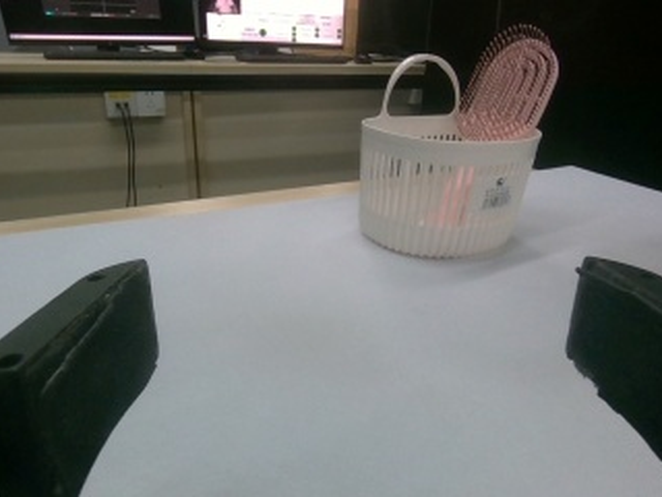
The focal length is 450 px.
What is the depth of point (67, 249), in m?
0.366
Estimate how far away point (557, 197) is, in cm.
53.4
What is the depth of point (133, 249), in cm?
37.1
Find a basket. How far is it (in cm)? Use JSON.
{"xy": [445, 187], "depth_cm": 34.6}
